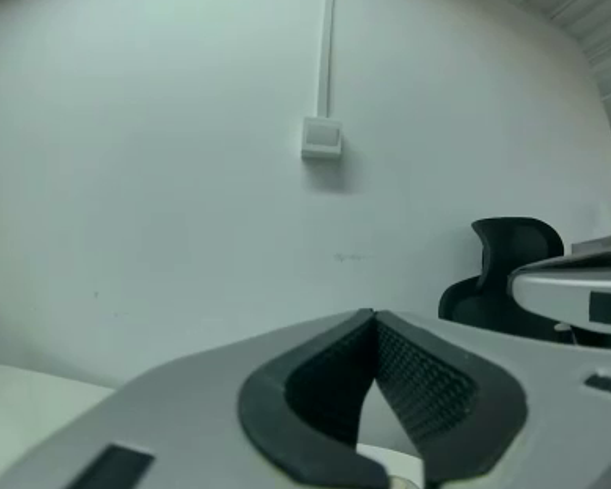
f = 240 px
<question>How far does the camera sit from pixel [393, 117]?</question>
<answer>50.4 cm</answer>
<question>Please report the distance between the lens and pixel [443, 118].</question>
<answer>50.3 cm</answer>
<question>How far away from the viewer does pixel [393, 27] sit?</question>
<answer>48.9 cm</answer>
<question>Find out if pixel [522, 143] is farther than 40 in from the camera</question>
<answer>no</answer>
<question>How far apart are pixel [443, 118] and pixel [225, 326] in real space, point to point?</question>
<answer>74.4 cm</answer>
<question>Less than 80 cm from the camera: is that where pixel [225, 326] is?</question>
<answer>yes</answer>
